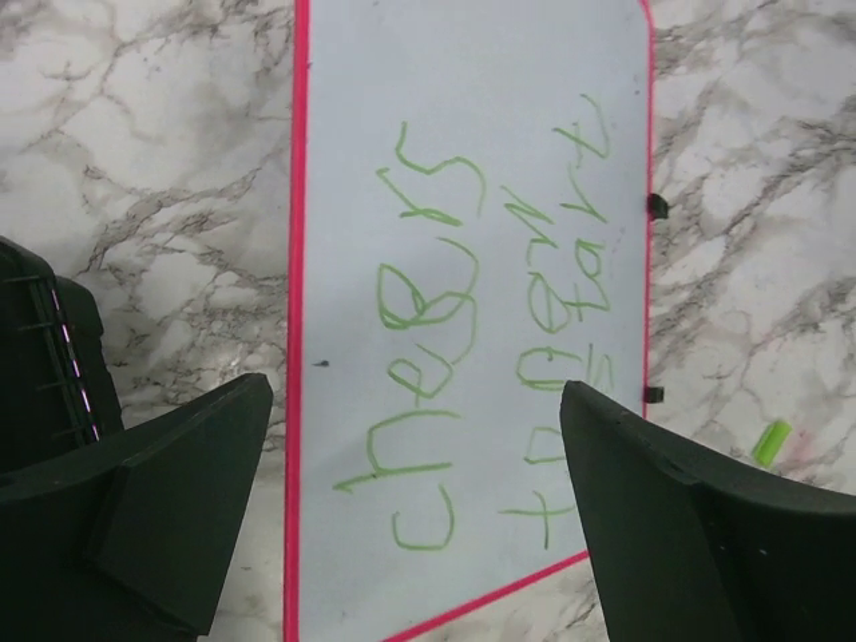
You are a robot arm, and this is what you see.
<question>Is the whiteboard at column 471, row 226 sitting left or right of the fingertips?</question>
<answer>Right</answer>
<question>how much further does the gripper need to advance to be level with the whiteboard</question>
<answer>14.7 centimetres</answer>
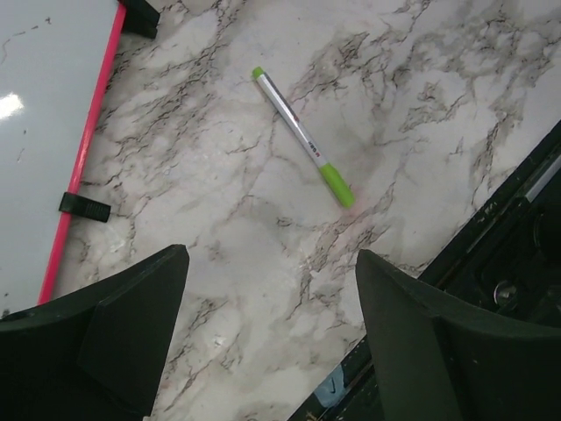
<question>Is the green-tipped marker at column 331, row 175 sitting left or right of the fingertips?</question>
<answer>Right</answer>
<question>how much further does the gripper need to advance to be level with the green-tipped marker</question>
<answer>13.6 centimetres</answer>
